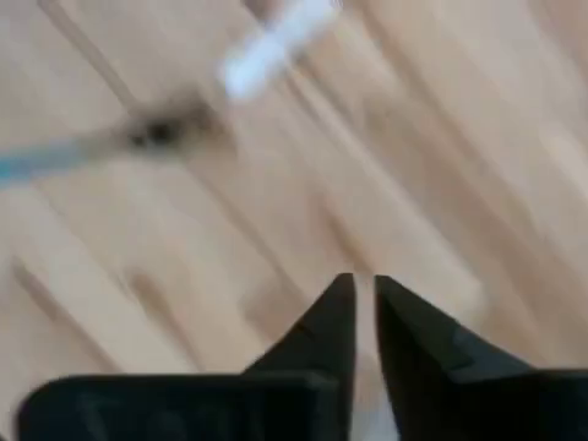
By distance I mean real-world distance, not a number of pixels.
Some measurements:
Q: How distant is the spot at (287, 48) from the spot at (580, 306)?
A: 9.9 inches
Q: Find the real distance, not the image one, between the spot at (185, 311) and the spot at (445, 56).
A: 9.2 inches
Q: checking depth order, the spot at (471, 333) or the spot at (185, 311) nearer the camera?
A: the spot at (471, 333)
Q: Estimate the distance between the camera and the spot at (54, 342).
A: 11.1 inches
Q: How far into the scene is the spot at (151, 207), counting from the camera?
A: 10.5 inches
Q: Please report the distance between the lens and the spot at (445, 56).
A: 9.4 inches
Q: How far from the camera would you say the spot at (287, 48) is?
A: 9.7 inches
